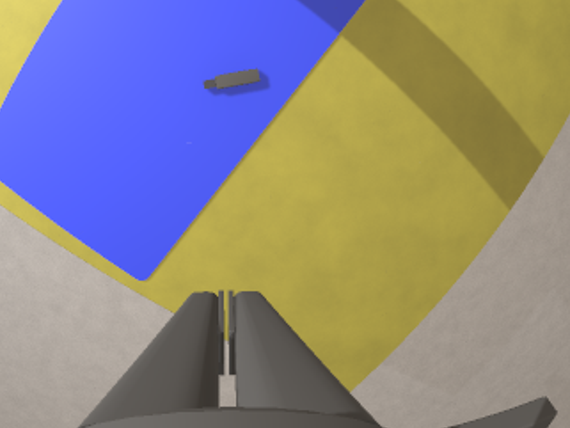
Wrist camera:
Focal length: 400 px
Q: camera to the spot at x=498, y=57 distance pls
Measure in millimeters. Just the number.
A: 398
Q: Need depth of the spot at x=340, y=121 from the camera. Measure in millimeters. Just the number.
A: 401
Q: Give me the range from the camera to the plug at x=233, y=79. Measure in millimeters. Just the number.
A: 358
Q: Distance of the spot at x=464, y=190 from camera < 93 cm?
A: yes
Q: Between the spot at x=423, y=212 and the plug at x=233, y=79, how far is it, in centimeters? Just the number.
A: 26.3
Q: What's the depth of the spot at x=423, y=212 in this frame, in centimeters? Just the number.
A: 45.4
